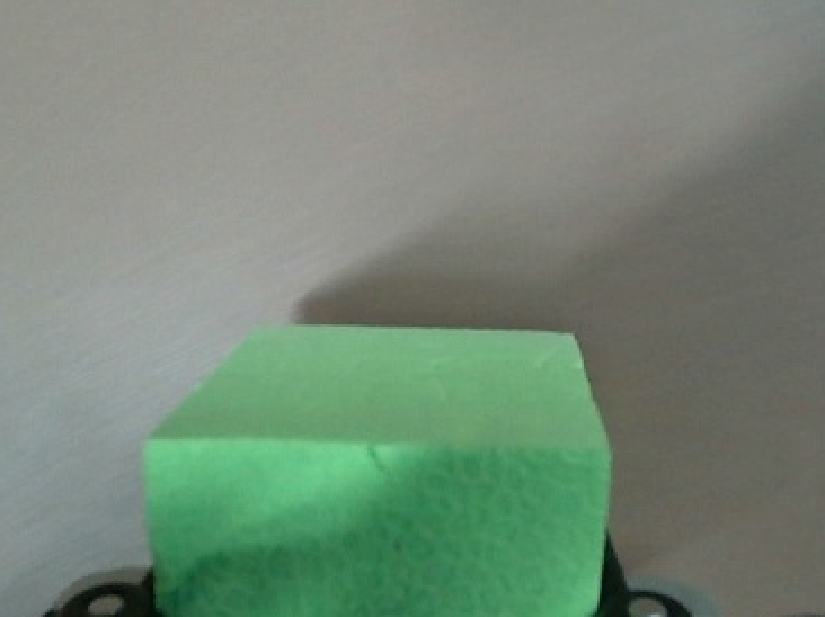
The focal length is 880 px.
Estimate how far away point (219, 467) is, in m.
0.108
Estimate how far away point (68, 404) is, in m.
0.184
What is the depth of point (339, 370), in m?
0.135
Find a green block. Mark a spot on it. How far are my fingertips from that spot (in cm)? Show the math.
Where the fingertips would meet: pixel (400, 555), depth: about 16.4 cm
Green block: pixel (382, 498), depth: about 10.8 cm
Ahead = object depth - fingertip depth = 10.8 - 16.4 = -5.6 cm
Right of the fingertips: about 0.1 cm
Down from the fingertips: about -2.9 cm
Total distance = sqrt(ahead^2 + right^2 + down^2) = sqrt((-5.6)^2 + 0.1^2 + (-2.9)^2) = 6.3 cm
